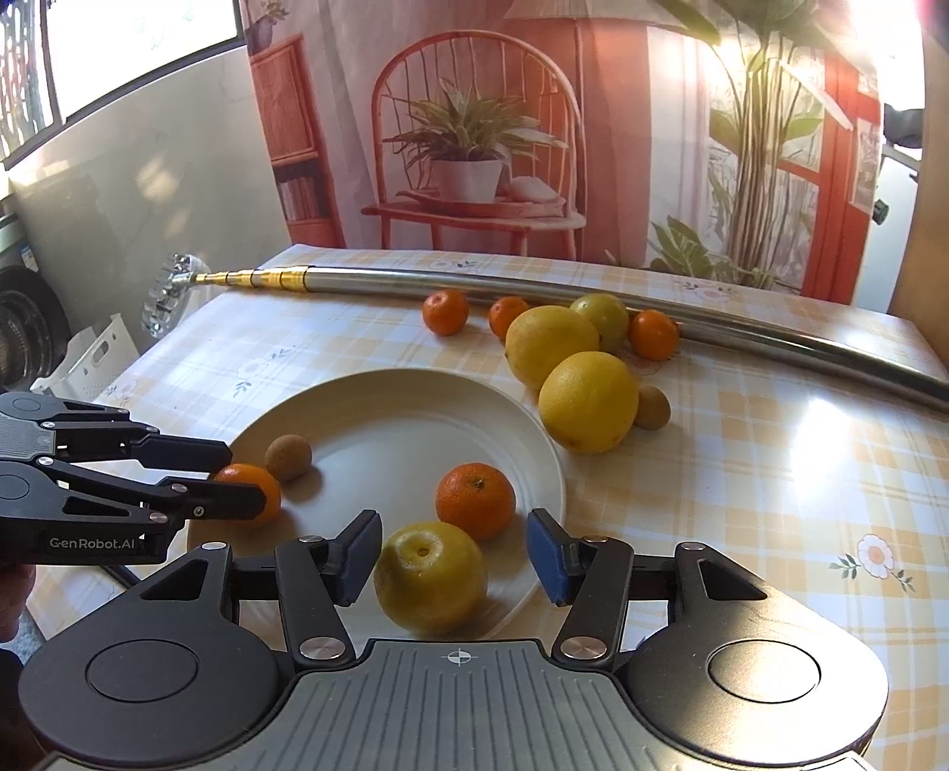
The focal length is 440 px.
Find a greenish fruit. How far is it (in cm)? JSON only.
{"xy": [602, 318], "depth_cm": 29.1}
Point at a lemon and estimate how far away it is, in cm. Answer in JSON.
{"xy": [430, 579], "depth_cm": 15.3}
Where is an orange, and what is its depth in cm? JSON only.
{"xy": [272, 493], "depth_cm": 21.9}
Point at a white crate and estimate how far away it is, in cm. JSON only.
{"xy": [89, 362], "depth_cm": 85.6}
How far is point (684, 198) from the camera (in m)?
0.573
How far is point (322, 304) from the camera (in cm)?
43.8
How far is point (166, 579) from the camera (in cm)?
6.8
